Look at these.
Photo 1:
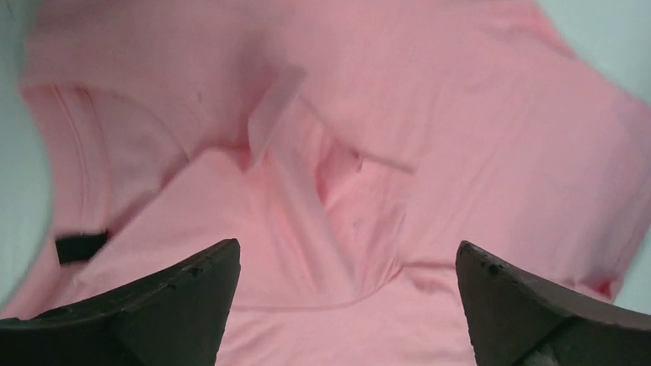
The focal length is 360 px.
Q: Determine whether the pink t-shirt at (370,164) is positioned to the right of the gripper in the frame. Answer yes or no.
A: yes
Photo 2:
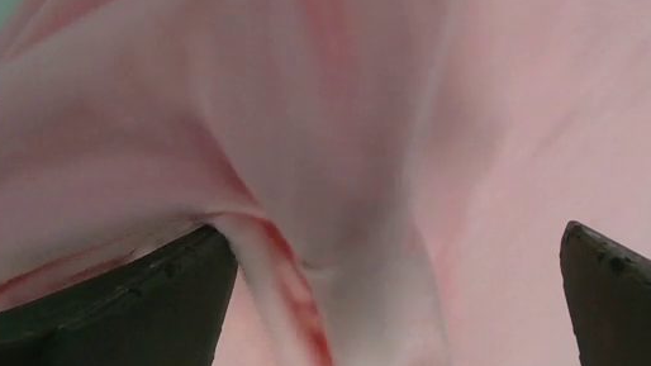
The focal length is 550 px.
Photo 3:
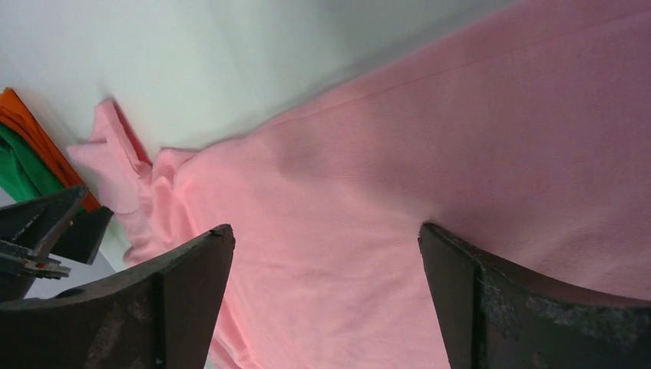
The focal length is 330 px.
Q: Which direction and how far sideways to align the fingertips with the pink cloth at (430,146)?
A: right by 4.0 centimeters
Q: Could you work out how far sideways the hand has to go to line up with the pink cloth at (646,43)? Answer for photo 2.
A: right by 8.7 centimeters
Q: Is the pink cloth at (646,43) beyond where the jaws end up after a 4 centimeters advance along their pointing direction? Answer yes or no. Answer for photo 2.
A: yes
